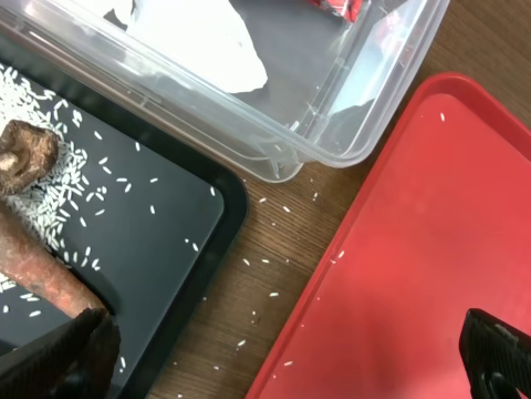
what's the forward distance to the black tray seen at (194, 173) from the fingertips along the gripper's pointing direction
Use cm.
16.3cm
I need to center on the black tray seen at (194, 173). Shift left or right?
left
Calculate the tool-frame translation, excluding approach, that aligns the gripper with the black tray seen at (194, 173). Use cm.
left 6.6cm / down 2.1cm
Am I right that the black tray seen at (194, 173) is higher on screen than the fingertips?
yes
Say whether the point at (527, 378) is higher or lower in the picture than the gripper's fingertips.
lower
